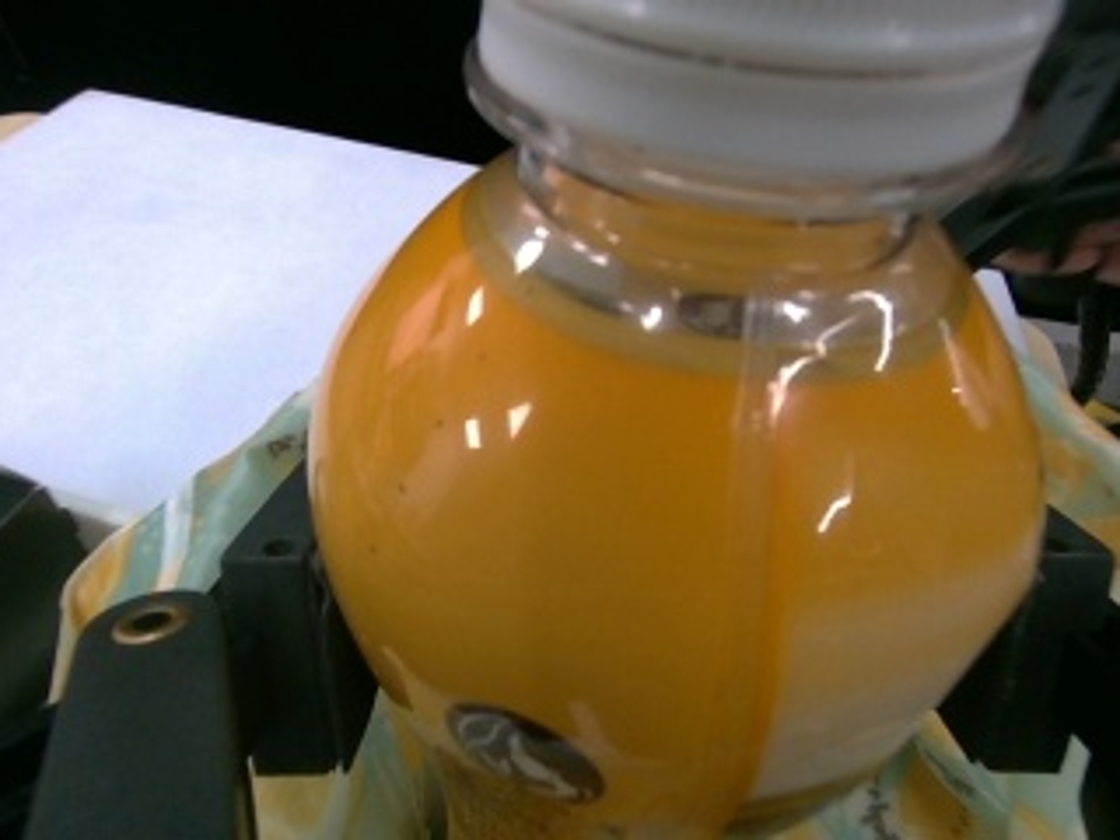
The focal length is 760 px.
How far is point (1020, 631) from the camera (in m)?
0.073
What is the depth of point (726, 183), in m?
0.051
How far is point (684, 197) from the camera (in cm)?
5.2
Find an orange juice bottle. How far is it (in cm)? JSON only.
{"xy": [677, 474], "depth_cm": 5.5}
